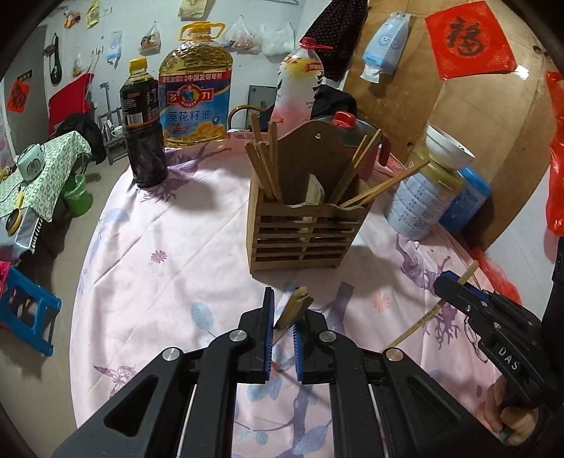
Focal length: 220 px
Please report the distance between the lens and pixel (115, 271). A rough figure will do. I'd say 25 cm.
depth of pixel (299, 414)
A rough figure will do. Maybe 19 cm.
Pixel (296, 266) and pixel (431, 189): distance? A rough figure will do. Roughly 30 cm.
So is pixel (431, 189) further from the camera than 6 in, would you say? yes
